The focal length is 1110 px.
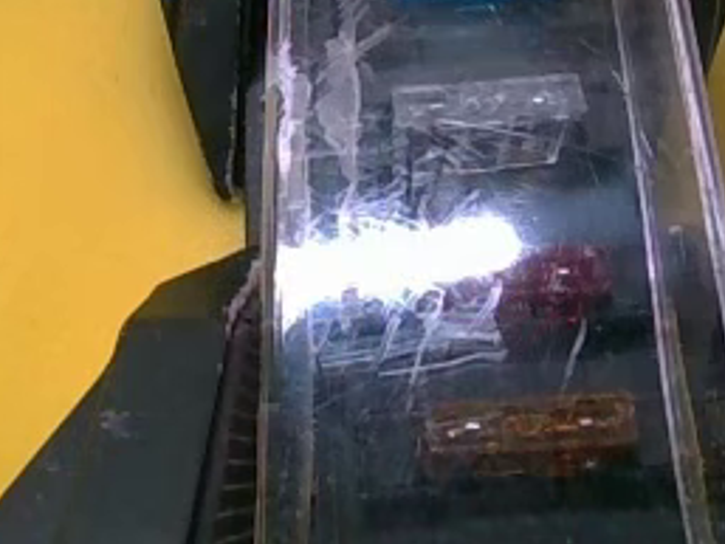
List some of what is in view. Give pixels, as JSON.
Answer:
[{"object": "clear cover", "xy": [480, 243]}]

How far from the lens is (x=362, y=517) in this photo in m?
0.085

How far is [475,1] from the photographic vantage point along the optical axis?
0.339ft

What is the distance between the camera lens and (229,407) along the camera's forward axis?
7.4 cm

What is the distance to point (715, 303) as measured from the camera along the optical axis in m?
0.086

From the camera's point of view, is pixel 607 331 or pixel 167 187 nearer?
pixel 607 331

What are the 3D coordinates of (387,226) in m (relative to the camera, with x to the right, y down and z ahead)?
(0.002, -0.004, 0.092)

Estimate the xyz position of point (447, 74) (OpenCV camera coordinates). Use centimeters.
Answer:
(0.8, -1.8, 10.0)

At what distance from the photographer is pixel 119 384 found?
0.240 ft

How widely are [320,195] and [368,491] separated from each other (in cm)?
2.5

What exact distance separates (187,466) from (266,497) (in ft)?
0.053

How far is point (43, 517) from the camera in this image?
0.215 feet

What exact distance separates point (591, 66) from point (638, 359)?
2.8 cm

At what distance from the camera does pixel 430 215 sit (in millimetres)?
93

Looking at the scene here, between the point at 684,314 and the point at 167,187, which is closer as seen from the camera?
the point at 684,314

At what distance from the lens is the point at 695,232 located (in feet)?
0.295

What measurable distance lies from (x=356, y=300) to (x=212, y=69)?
49 mm
